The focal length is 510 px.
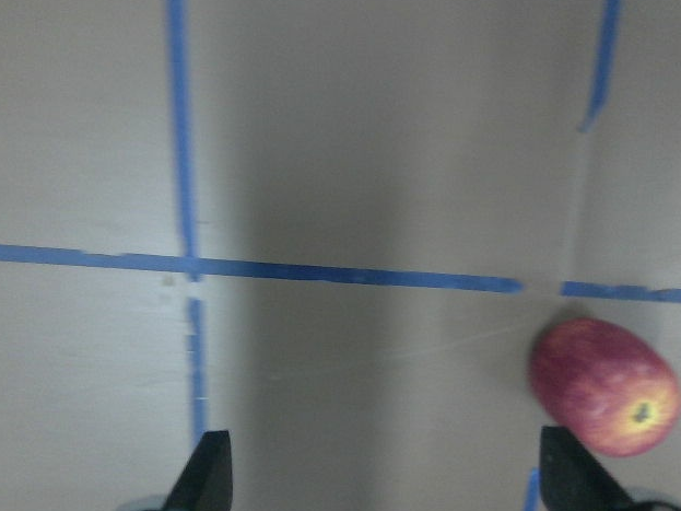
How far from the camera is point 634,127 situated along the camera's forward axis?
1.008 feet

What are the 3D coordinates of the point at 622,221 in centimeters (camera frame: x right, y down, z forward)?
(18.0, -2.2, 32.2)

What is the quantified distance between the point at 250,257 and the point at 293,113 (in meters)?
0.091

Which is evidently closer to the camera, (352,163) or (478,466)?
(352,163)

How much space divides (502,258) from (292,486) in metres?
0.216

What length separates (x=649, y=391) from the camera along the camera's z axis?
28.7 cm

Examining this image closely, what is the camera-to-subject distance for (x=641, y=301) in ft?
1.111

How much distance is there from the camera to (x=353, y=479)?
36.2cm

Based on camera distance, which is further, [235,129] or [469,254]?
[469,254]

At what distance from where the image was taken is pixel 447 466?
1.192 ft

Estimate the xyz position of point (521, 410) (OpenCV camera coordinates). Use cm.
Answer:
(12.7, 10.9, 35.5)

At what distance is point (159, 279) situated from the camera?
31.6cm

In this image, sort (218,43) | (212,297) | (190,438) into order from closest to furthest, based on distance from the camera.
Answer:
1. (218,43)
2. (212,297)
3. (190,438)

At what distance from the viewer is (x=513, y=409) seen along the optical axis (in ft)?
1.163

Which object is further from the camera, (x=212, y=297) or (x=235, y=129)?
(x=212, y=297)

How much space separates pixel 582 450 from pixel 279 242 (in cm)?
22.0

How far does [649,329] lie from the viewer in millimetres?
345

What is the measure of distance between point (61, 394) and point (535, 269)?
12.60 inches

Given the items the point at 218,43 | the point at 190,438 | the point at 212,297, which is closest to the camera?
the point at 218,43

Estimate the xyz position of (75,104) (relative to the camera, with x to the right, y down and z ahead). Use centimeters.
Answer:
(-15.0, -8.5, 28.7)

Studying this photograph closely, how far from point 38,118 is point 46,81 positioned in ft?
0.070

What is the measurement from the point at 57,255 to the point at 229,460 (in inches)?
8.85

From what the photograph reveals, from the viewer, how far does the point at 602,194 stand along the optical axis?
0.317 meters
